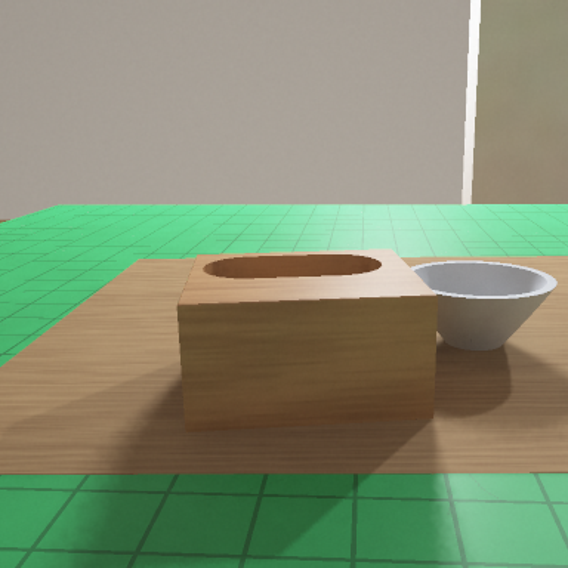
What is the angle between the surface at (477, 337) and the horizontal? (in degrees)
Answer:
53
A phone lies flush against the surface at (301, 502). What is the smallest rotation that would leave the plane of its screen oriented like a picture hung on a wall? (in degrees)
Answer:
90
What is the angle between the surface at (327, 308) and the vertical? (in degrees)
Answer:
1
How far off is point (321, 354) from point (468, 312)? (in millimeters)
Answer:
101
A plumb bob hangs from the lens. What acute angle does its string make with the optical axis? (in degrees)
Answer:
75
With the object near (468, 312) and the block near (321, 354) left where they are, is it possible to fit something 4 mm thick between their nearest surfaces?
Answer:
Yes
